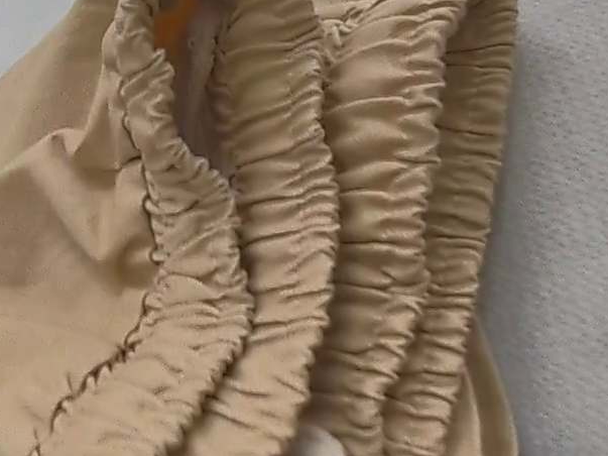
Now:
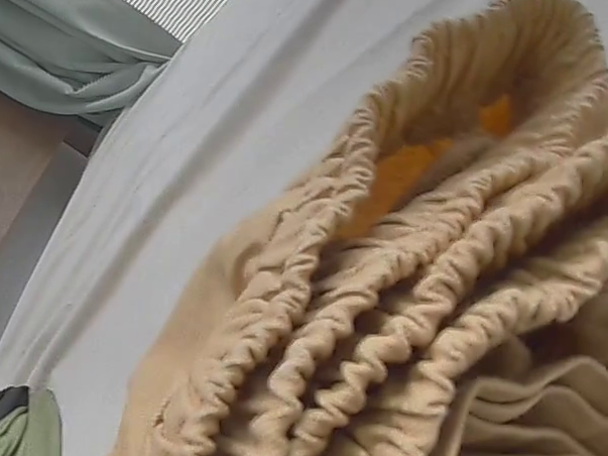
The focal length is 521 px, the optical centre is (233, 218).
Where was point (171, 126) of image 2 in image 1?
out of view
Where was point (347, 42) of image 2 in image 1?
out of view
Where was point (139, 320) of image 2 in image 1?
out of view
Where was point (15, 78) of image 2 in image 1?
out of view
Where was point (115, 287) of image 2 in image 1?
out of view
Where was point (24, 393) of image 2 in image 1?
out of view
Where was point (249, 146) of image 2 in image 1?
out of view
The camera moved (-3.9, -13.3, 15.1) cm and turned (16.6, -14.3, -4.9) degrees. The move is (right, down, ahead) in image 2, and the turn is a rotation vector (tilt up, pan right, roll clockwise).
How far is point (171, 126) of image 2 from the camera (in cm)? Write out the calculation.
Same point in image 1: out of view, so can't triangulate
Estimated depth ≈ 70.8 cm
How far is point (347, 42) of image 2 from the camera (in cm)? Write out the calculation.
Same point in image 1: out of view, so can't triangulate
Estimated depth ≈ 36.5 cm
